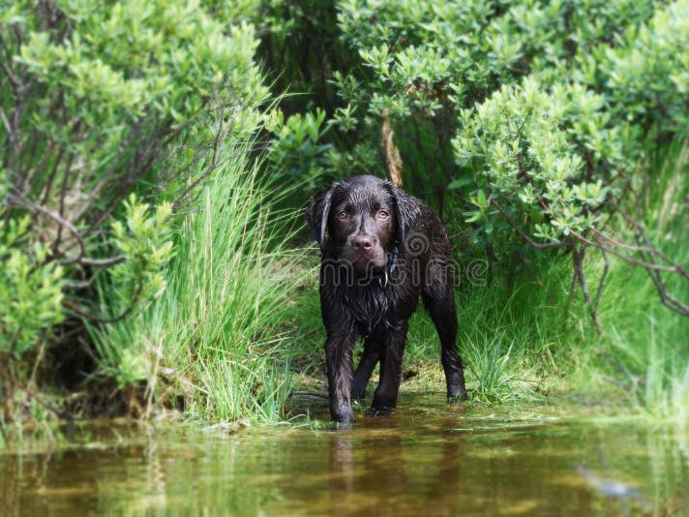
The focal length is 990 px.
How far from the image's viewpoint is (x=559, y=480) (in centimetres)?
436

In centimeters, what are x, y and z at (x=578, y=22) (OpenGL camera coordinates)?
(159, 160, -672)

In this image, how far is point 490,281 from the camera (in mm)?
7655

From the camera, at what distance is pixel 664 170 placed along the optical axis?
6.18 m

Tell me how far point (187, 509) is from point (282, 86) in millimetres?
6088

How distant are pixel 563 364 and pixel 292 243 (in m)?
3.29

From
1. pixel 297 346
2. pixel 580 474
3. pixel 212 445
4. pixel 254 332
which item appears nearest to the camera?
pixel 580 474

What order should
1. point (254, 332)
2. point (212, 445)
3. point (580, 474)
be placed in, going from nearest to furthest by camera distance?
1. point (580, 474)
2. point (212, 445)
3. point (254, 332)

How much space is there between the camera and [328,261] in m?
6.70

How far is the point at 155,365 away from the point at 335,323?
1.29 metres

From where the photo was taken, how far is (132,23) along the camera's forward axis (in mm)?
4911

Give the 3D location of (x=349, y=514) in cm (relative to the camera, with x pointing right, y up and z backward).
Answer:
(2, -102, -396)

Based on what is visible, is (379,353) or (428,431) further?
(379,353)

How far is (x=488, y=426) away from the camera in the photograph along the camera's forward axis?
583 cm

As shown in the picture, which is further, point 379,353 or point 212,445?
point 379,353

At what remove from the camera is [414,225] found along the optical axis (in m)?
6.95

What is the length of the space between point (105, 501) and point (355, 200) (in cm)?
292

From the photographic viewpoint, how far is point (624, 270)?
666 cm

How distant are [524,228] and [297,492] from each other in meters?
3.41

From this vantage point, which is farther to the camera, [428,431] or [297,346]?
[297,346]

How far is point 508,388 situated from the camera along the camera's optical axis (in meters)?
6.79

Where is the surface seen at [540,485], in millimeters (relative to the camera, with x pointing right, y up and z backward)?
(853, -988, -4307)

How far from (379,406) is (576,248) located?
1.68 metres
